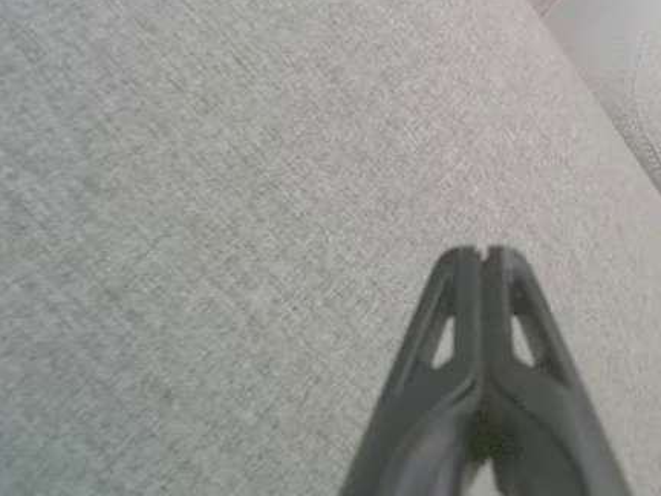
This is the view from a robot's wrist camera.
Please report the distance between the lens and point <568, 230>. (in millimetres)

275 millimetres

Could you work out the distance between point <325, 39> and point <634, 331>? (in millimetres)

164 millimetres

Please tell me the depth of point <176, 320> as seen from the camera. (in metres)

0.154 metres

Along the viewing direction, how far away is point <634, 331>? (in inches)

11.0 inches

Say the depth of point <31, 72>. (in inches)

6.1 inches

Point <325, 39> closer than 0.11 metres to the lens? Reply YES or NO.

NO

